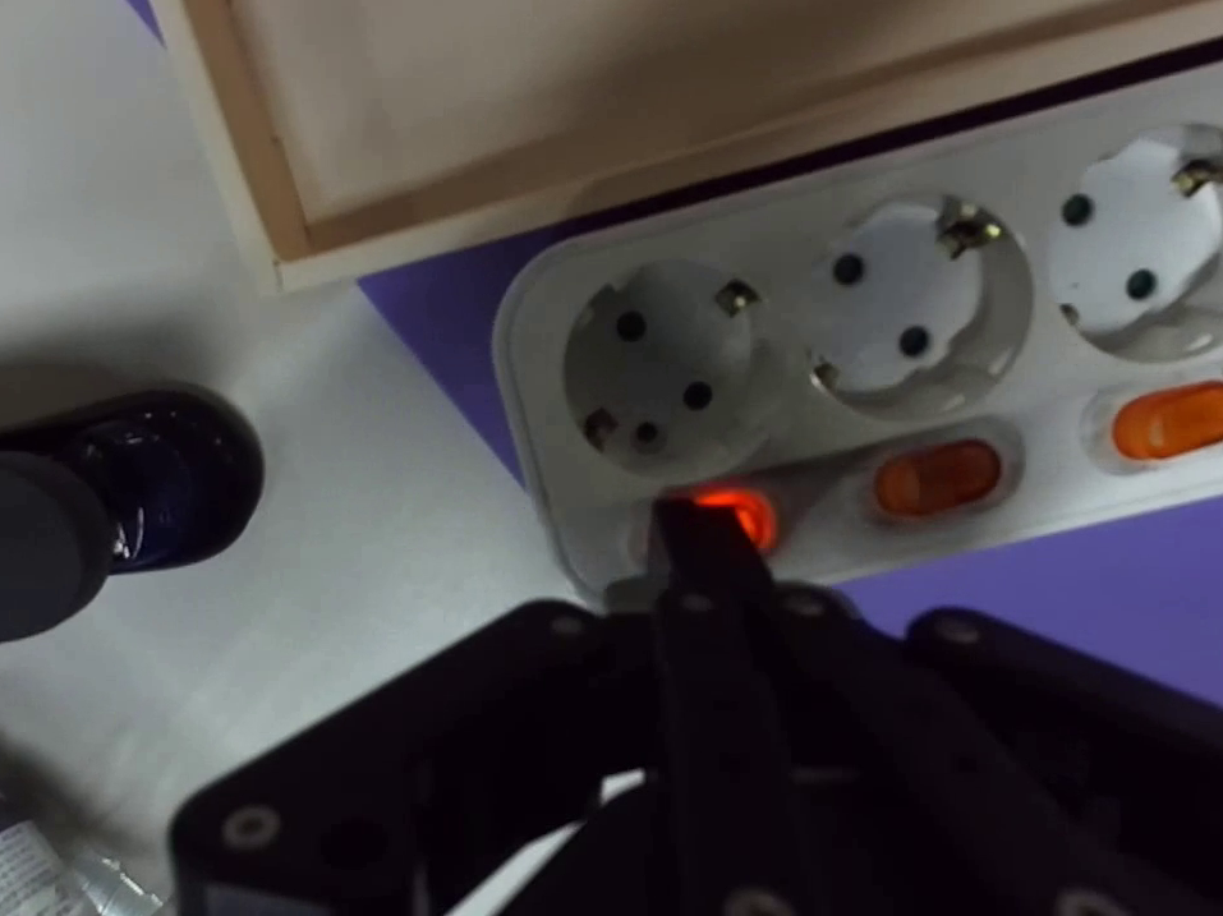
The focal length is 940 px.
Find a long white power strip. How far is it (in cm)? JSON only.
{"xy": [1049, 381], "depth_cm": 16.3}
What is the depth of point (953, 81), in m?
0.165
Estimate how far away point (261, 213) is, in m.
0.174
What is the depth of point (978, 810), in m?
0.081
